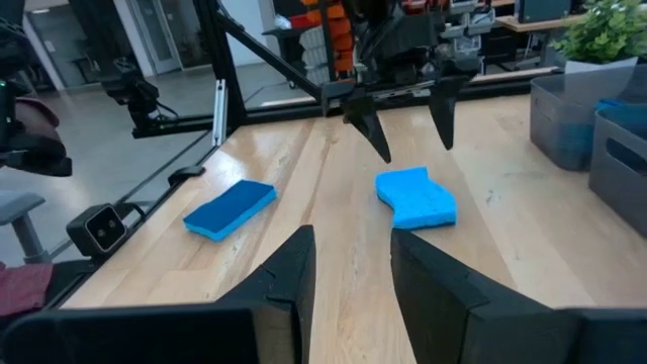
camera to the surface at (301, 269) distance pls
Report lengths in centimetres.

Roughly 7.3 cm

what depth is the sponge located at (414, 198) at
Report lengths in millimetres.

Roughly 356 mm

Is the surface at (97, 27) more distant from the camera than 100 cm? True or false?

False

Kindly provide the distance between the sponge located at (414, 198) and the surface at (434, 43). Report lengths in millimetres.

Roughly 157 mm

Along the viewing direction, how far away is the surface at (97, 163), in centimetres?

Roughly 305.7 cm

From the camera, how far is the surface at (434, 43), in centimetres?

Roughly 31.2 cm

